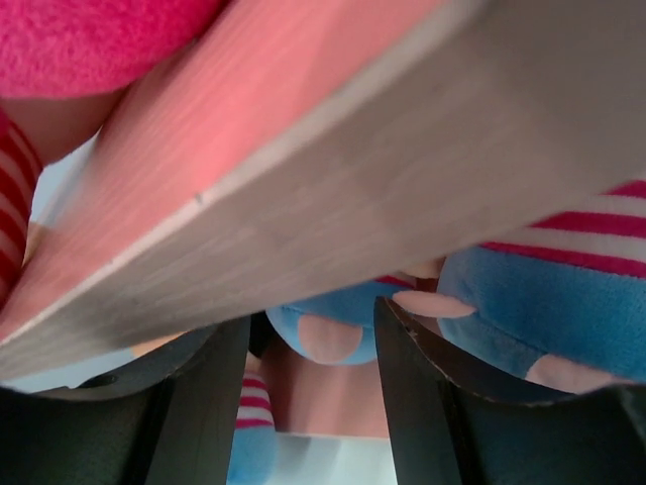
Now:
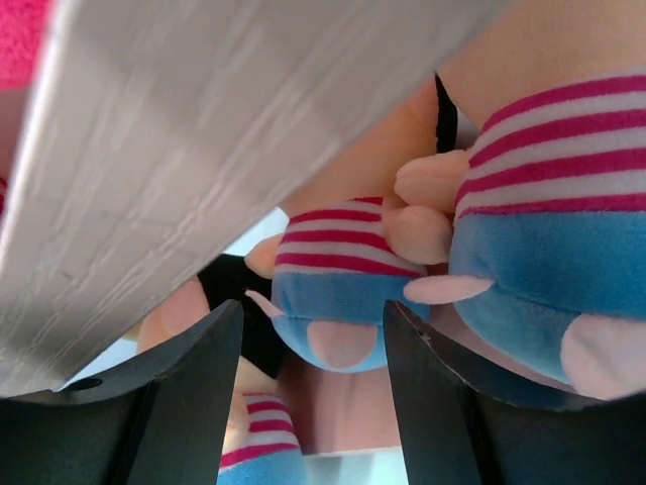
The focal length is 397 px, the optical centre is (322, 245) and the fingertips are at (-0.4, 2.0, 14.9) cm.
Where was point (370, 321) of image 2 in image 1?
[357, 322]
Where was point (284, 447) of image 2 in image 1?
[259, 423]
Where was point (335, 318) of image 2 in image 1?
[325, 315]
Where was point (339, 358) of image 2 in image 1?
[324, 351]
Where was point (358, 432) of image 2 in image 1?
[328, 420]
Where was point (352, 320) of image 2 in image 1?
[341, 320]
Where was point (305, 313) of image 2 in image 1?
[298, 306]
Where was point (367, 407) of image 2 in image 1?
[339, 399]
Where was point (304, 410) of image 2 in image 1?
[282, 392]
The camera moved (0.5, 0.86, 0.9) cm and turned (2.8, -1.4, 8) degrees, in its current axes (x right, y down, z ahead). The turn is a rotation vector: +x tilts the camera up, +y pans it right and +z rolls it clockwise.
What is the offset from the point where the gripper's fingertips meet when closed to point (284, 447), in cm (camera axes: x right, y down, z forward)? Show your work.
In image 1: (259, 423)
Lens distortion: small
Corrected for the turn = (259, 423) rotated by (-2.8, 1.4, -8) degrees = (295, 453)
Shift in x = 295 - 284 = 11 px
Pixels from centre = 295 - 322 = -27 px
Depth = (focal length * move right - pixels from centre * move ahead) / shift = (397 * 0.5 - (-27) * 0.9) / 11 = (198.5 - (-24.3)) / 11 = 222.8 / 11 = 20.3 cm
Right of the camera = (x - centre x) * depth / focal length = (284 - 322) * 20.3 / 397 = -1.9 cm
Down from the camera = (y - centre y) * depth / focal length = (447 - 245) * 20.3 / 397 = 10.3 cm
From the fingertips = (right, down, depth) - fingertips = (-1.9, 10.3, 20.3) - (-0.4, 2.0, 14.9) = (-1.5, 8.3, 5.4) cm
If I closed now, would that point be between the fingertips? no
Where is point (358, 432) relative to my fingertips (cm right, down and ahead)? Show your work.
In image 1: (328, 420)
Lens distortion: small
Corrected for the turn = (328, 420) rotated by (-2.8, 1.4, -8) degrees = (364, 441)
Shift in y = 441 - 432 = 9 px, too small to triangulate
Depth: about 21.3 cm
Right of the camera = (x - centre x) * depth / focal length = (358 - 322) * 21.3 / 397 = 1.9 cm
Down from the camera = (y - centre y) * depth / focal length = (432 - 245) * 21.3 / 397 = 10.0 cm
From the fingertips = (right, down, depth) - fingertips = (1.9, 10.0, 21.3) - (-0.4, 2.0, 14.9) = (2.3, 8.0, 6.4) cm
If I closed now, would that point be between the fingertips? no
